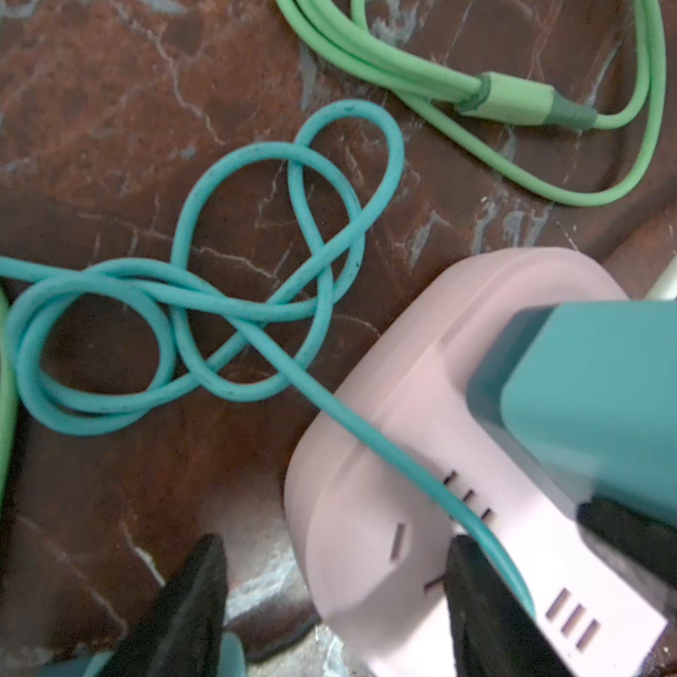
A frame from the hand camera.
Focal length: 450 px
In the gripper's frame of reference, is the teal charger at (628, 397) up or down from the jaws' axis, and how much? In inches, please. Just the number. Count up as positive. -> 1.9
What lateral offset do the fingertips have to make up to be aligned with the teal charger at (628, 397)? In inches, please. Just the number. Use signs: + is right. -> 1.6
